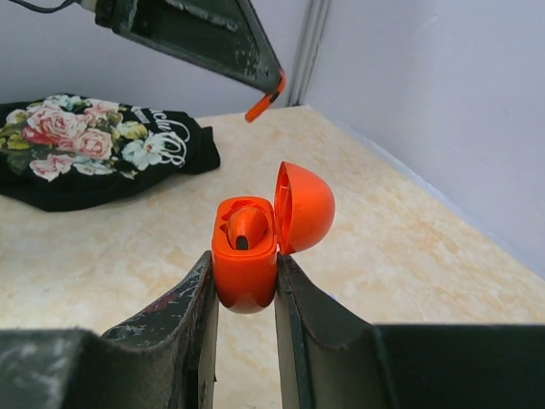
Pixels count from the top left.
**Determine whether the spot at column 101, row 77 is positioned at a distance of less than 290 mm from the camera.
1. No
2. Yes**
1

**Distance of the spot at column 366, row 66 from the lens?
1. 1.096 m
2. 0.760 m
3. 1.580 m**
2

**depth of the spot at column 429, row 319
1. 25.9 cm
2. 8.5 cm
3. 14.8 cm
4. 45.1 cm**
4

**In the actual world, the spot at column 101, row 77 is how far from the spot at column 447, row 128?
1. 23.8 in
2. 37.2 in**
1

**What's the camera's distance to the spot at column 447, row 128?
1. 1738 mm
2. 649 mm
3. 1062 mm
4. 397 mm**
2

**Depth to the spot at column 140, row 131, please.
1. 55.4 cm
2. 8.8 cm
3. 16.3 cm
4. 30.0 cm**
1

